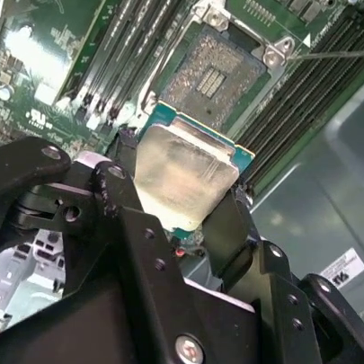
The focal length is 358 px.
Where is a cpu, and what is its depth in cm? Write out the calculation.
Pixel: (183, 175)
Endpoints: (137, 148), (221, 198)
Size in the image = sqrt((221 - 137)^2 + (198 - 148)^2) = 98 px
Physical size: about 4.1 cm
Depth = focal length * physical size / size in the image = 358 * 4.1 / 98 = 15.0 cm
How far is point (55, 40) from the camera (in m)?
0.231
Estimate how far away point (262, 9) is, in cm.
21.9
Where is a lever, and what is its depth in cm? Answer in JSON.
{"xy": [334, 53], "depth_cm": 22.9}
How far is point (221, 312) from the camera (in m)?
0.085
